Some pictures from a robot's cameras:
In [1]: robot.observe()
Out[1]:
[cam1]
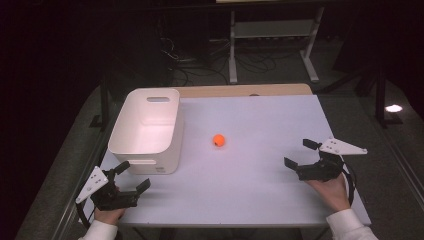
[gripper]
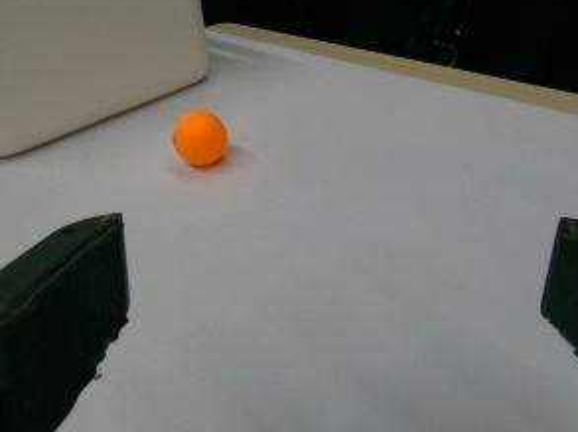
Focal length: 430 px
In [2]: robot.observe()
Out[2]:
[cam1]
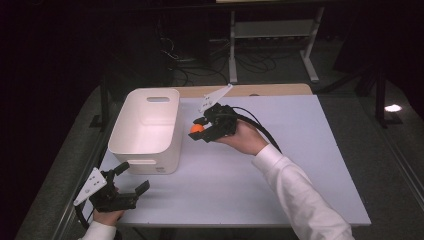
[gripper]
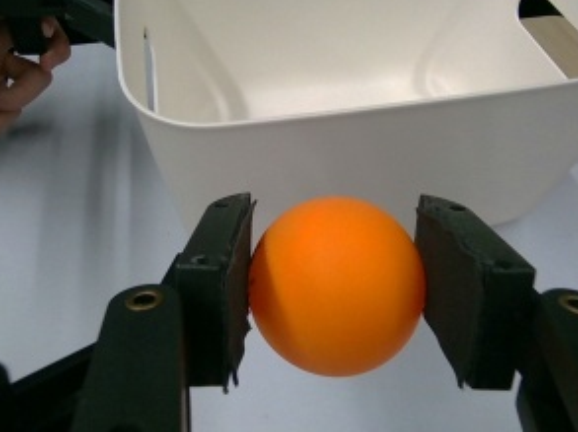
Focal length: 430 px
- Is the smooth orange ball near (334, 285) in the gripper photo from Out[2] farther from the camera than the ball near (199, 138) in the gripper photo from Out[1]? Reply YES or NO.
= NO
